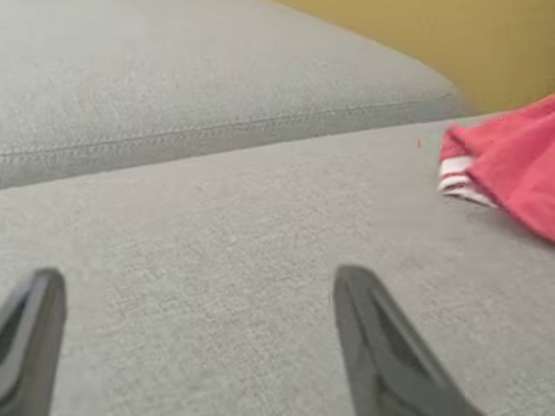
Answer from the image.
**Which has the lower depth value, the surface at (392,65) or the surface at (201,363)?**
surface at (201,363)

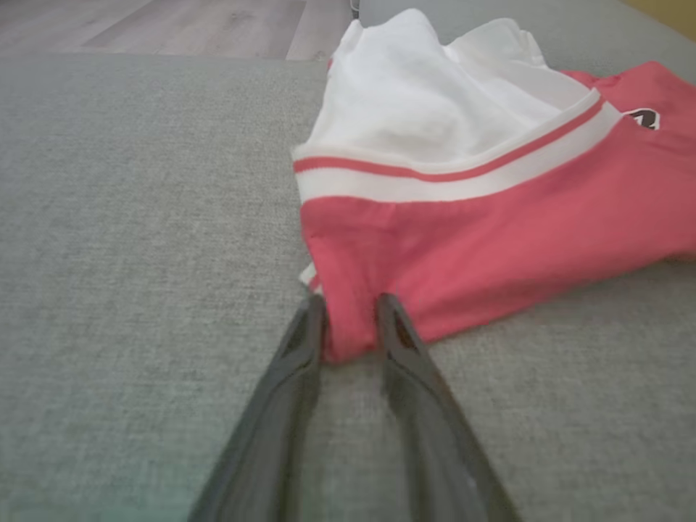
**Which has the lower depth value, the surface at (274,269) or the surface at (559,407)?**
surface at (559,407)

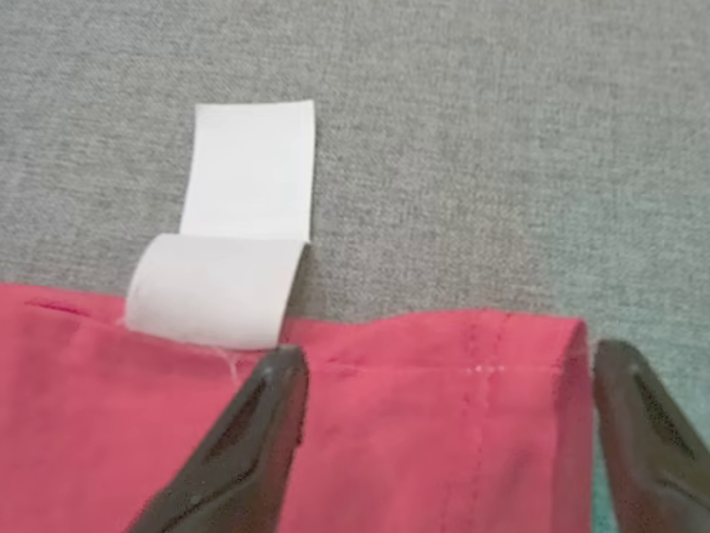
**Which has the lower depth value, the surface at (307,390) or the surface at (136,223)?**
surface at (307,390)

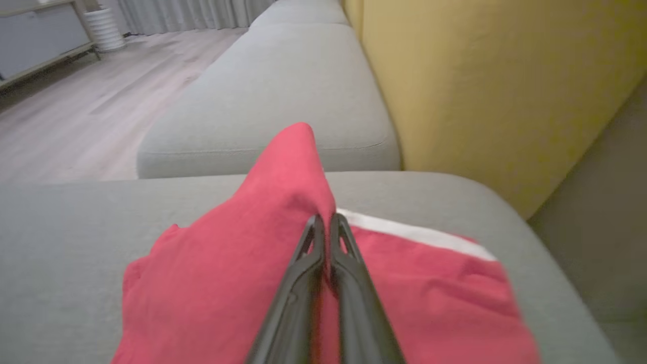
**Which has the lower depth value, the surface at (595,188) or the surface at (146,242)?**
surface at (146,242)

